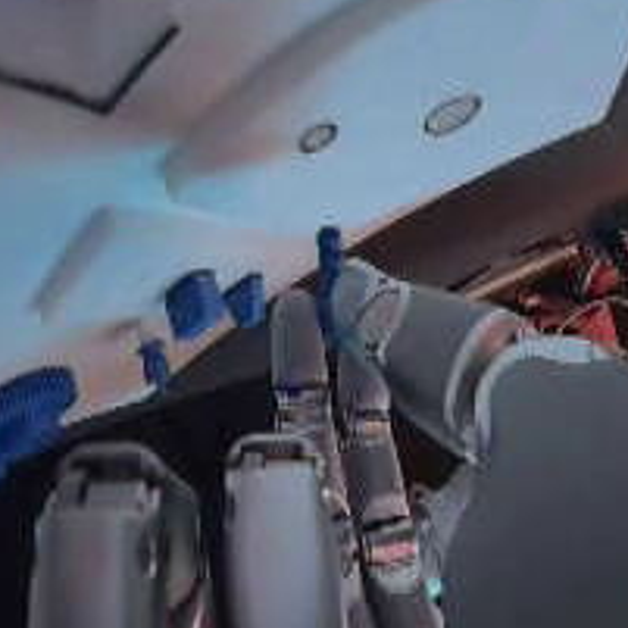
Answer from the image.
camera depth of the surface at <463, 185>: 25.2 cm
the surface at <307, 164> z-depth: 15.0 cm
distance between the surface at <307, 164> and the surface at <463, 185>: 14.0 cm
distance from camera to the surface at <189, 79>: 9.9 cm
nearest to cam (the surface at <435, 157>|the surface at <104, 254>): the surface at <104, 254>
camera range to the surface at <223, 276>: 20.7 cm
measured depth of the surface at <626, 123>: 21.8 cm
